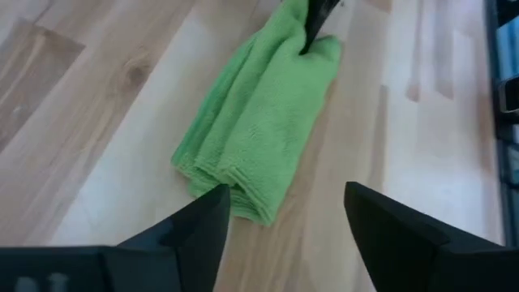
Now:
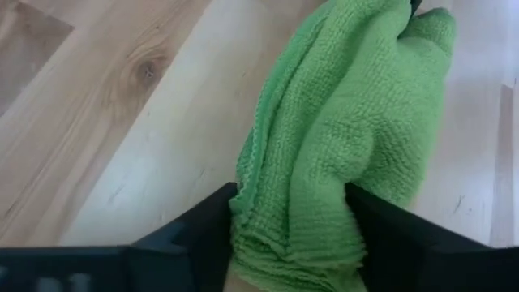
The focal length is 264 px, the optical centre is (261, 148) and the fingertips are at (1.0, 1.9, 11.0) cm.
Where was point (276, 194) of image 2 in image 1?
[216, 145]
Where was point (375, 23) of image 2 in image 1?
[282, 46]
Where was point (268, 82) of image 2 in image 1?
[217, 81]
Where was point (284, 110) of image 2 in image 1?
[227, 98]
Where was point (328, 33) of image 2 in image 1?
[255, 51]
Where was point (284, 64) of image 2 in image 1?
[227, 71]
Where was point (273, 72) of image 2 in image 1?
[221, 75]
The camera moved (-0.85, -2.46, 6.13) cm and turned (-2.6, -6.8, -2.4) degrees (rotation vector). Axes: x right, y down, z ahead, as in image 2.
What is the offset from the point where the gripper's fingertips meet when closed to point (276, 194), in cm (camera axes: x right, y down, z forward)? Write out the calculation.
Same point in image 1: (216, 145)
Lens distortion: small
Without the rotation = (216, 145) rotated by (2.6, 6.8, 2.4) degrees = (248, 132)
Disparity in y = 132 - 194 = -62 px
Pixels from centre = 132 - 148 = -16 px
Depth = (focal length * move down - pixels from centre * move ahead) / disparity = (264 * (-2.46) - (-16) * 6.13) / (-62) = (-649.44 - (-98.08)) / (-62) = -551.36 / (-62) = 8.9 cm
Right of the camera = (x - centre x) * depth / focal length = (276 - 261) * 8.9 / 264 = 0.5 cm
Down from the camera = (y - centre y) * depth / focal length = (194 - 148) * 8.9 / 264 = 1.6 cm
From the fingertips = (right, down, depth) - fingertips = (0.5, 1.6, 8.9) - (1.0, 1.9, 11.0) = (-0.5, -0.3, -2.1) cm
Is that point where the fingertips would close? maybe
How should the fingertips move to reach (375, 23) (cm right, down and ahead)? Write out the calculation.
Same point in image 1: (282, 46)
Lens distortion: small
Without the rotation = (282, 46) rotated by (2.6, 6.8, 2.4) degrees = (319, 32)
Disparity in x = 319 - 375 = -56 px
Pixels from centre = 319 - 261 = 58 px
Depth = (focal length * move right - pixels from centre * move ahead) / disparity = (264 * (-0.85) - 58 * 6.13) / (-56) = (-224.4 - 355.54) / (-56) = -579.94 / (-56) = 10.4 cm
Right of the camera = (x - centre x) * depth / focal length = (375 - 261) * 10.4 / 264 = 4.5 cm
Down from the camera = (y - centre y) * depth / focal length = (23 - 148) * 10.4 / 264 = -4.9 cm
From the fingertips = (right, down, depth) - fingertips = (4.5, -4.9, 10.4) - (1.0, 1.9, 11.0) = (3.5, -6.8, -0.6) cm
Is that point where the fingertips would close? no
